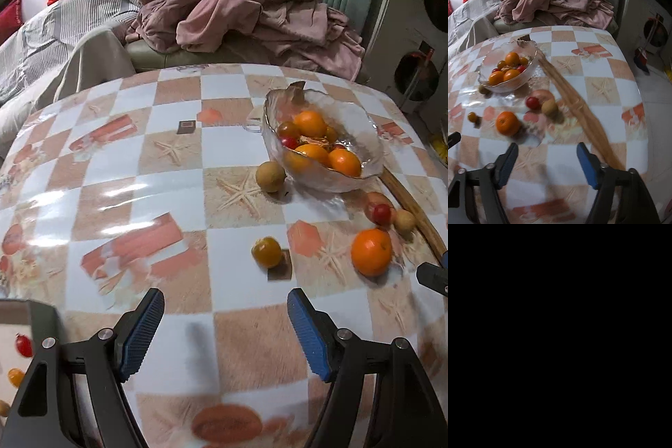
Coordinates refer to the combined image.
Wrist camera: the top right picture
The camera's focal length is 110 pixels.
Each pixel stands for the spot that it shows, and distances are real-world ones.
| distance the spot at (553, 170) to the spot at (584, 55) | 24 centimetres |
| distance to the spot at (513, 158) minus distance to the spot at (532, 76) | -11 centimetres |
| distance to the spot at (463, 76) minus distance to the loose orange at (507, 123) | 8 centimetres |
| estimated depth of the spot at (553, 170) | 14 centimetres |
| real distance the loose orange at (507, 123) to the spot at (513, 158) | 6 centimetres |
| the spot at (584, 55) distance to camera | 22 centimetres |
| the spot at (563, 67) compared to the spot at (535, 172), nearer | the spot at (535, 172) |
